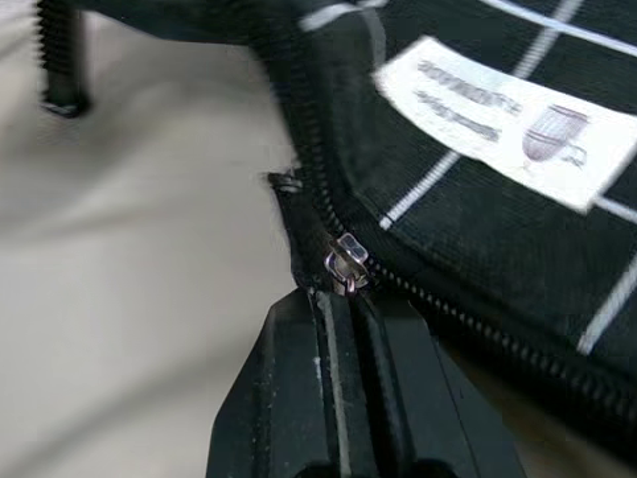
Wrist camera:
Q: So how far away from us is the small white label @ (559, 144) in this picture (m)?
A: 0.099 m
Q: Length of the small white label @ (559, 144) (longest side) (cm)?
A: 5.0 cm
